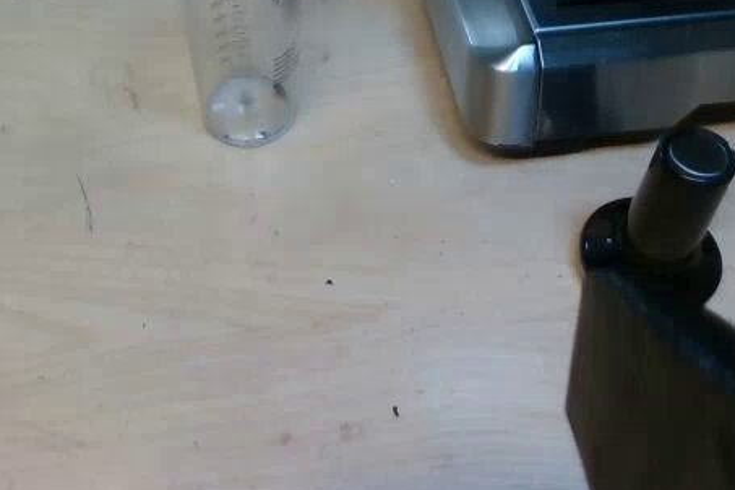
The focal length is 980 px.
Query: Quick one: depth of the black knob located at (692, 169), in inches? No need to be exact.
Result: 12 in
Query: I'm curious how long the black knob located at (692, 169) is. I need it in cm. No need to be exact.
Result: 5 cm
